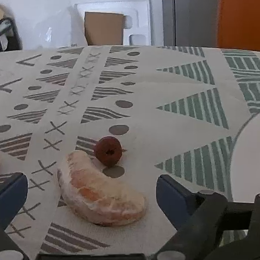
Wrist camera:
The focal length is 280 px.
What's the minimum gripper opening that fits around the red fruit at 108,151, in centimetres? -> ~2.5 centimetres.
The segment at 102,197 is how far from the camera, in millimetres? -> ~190 millimetres.
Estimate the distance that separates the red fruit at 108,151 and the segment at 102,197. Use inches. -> ~2.0 inches.
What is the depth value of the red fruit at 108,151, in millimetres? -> ~231 millimetres.
